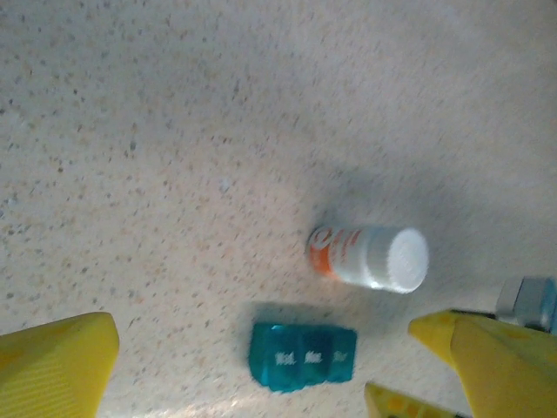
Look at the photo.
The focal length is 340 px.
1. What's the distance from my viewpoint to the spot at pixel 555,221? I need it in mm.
545 mm
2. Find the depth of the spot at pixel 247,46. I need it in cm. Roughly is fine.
25 cm
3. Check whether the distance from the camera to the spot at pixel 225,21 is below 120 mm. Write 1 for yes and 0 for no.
0
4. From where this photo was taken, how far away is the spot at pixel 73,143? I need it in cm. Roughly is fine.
19 cm
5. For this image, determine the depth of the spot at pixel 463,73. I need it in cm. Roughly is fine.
41 cm
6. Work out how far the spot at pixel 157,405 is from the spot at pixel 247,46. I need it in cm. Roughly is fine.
25 cm
